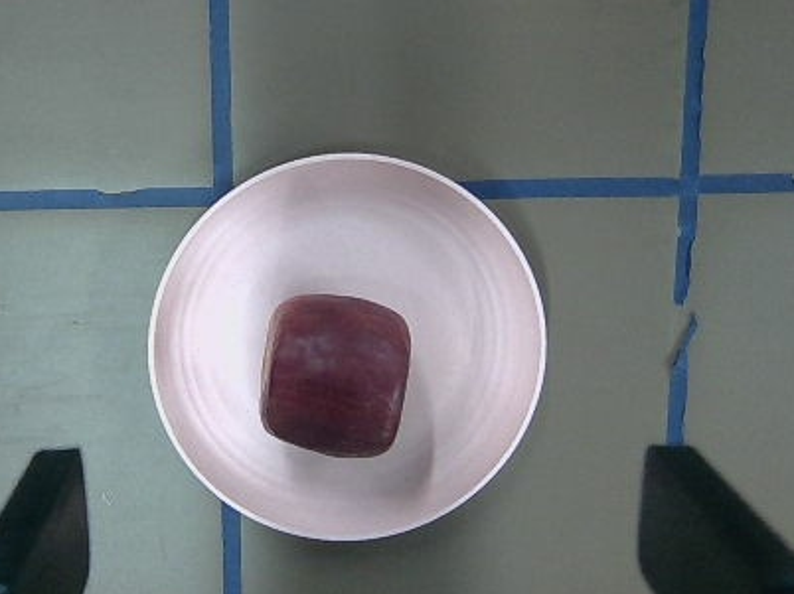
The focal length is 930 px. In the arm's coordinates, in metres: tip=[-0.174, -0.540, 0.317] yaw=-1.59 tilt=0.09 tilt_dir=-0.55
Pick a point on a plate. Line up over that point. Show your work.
Plate: at (386, 231)
Where the gripper would land: (304, 246)
Error right in the picture ≈ 0.041 m
Error up in the picture ≈ 0.006 m
Picture right, in the arm's axes = (cos(yaw), sin(yaw)) = (cos(-1.59), sin(-1.59)) = (-0.019, -1.000)
Picture up, in the arm's axes = (-sin(yaw), cos(yaw)) = (1.000, -0.019)
Move = error right × picture right + error up × picture up = 0.041 × (-0.019, -1.000) + 0.006 × (1.000, -0.019) = (0.005, -0.041) m
New position = tip + move = (-0.174, -0.540) + (0.005, -0.041) = (-0.169, -0.581) m
Distance to move = √(0.005² + (-0.041)²) = 0.041 m
Lined up before moving (within 0.02 m)? 0.041 ≥ 0.02, so no
